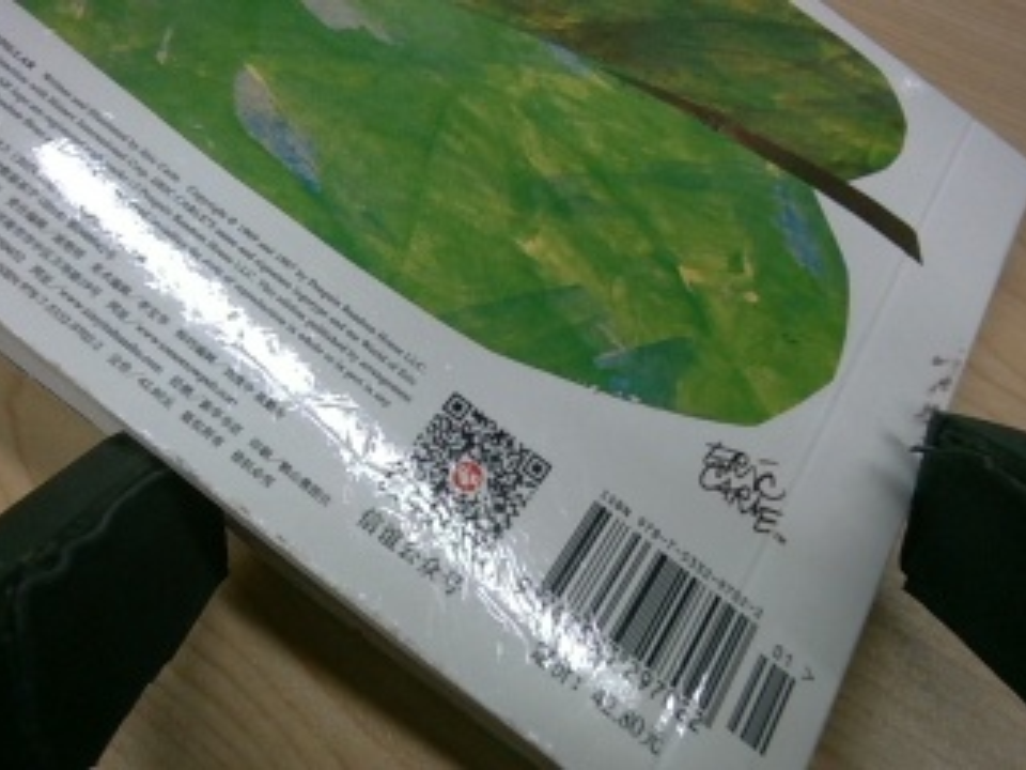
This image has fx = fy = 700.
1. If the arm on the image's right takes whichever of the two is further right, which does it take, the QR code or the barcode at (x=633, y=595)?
The barcode
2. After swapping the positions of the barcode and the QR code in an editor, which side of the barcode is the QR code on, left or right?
Right
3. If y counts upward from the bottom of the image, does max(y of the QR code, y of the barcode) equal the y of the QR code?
Yes
